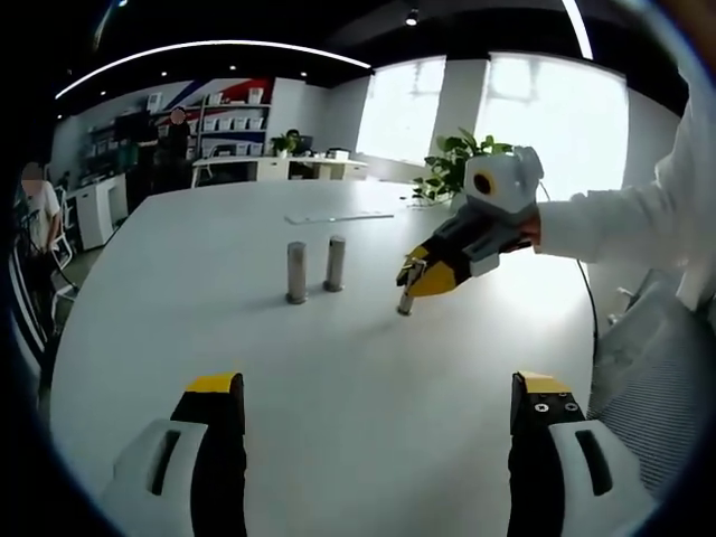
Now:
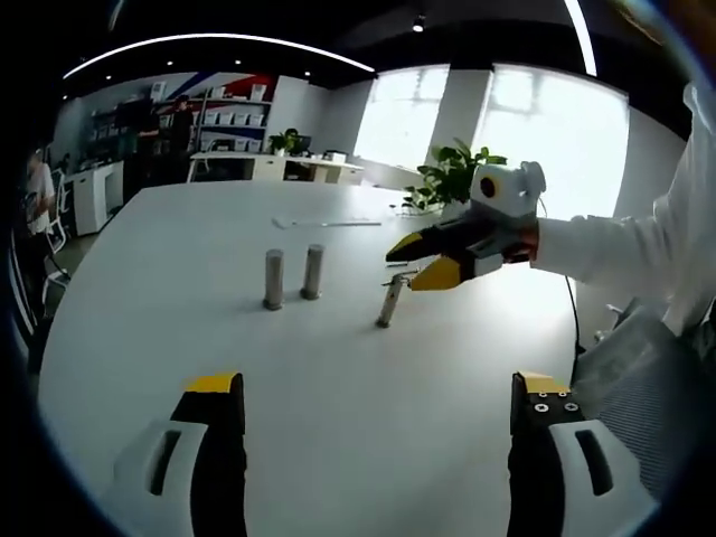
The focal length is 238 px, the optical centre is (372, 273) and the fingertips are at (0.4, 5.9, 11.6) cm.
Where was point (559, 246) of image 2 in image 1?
[562, 229]
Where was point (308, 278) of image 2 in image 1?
[330, 270]
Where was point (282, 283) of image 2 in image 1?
[305, 276]
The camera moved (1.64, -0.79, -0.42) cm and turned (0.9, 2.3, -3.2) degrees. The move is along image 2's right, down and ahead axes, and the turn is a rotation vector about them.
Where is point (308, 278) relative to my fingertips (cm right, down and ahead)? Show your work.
In image 1: (330, 270)
Lens distortion: too large to triangulate
Depth ≈ 27.5 cm
Right of the camera ≈ -7.6 cm
Down from the camera ≈ 0.5 cm
Offset = (right, down, depth) − fingertips = (-7.6, 0.5, 27.5) − (0.4, 5.9, 11.6) = (-8.0, -5.4, 15.9) cm
Would the fingertips close on that exact spot? no
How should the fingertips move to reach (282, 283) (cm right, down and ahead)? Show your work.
In image 1: (305, 276)
Lens distortion: too large to triangulate
Depth ≈ 24.6 cm
Right of the camera ≈ -9.9 cm
Down from the camera ≈ 1.1 cm
Offset = (right, down, depth) − fingertips = (-9.9, 1.1, 24.6) − (0.4, 5.9, 11.6) = (-10.3, -4.8, 13.0) cm
Would the fingertips close on that exact spot? no
